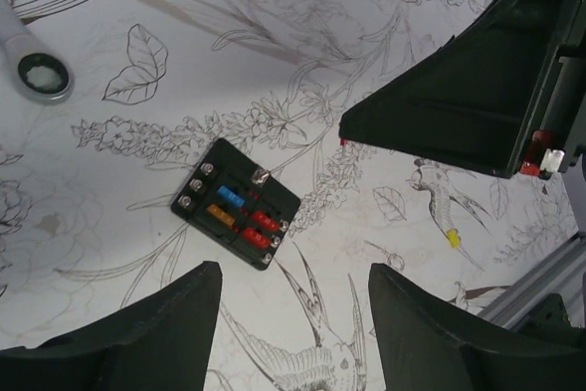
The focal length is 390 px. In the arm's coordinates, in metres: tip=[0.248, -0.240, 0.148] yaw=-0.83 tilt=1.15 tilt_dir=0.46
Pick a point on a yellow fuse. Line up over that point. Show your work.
Yellow fuse: at (213, 209)
Where the gripper would land: (180, 284)
Gap right in the image ≈ 0.011 m
Gap up in the image ≈ 0.048 m
Image right, in the arm's axes = (cos(yaw), sin(yaw)) = (cos(-0.83), sin(-0.83)) = (0.675, -0.738)
Image up, in the arm's axes = (-sin(yaw), cos(yaw)) = (0.738, 0.675)
Move = gap right * image right + gap up * image up = 0.011 * (0.675, -0.738) + 0.048 * (0.738, 0.675) = (0.043, 0.024) m
Target = tip + move = (0.248, -0.240) + (0.043, 0.024) = (0.291, -0.216) m
Distance to move = sqrt(0.043^2 + 0.024^2) = 0.049 m
Lined up before the move (within 0.02 m)? 0.049 >= 0.02, so no
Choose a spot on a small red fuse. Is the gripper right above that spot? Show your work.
Small red fuse: at (260, 217)
Where the gripper would land: (180, 284)
Gap right in the image ≈ 0.045 m
Gap up in the image ≈ 0.045 m
Image right, in the arm's axes = (cos(yaw), sin(yaw)) = (cos(-0.83), sin(-0.83)) = (0.675, -0.738)
Image up, in the arm's axes = (-sin(yaw), cos(yaw)) = (0.738, 0.675)
Move = gap right * image right + gap up * image up = 0.045 * (0.675, -0.738) + 0.045 * (0.738, 0.675) = (0.064, -0.003) m
Target = tip + move = (0.248, -0.240) + (0.064, -0.003) = (0.312, -0.243) m
Distance to move = sqrt(0.064^2 + (-0.003)^2) = 0.064 m
Lined up (within 0.02 m)? 0.064 >= 0.02, so no
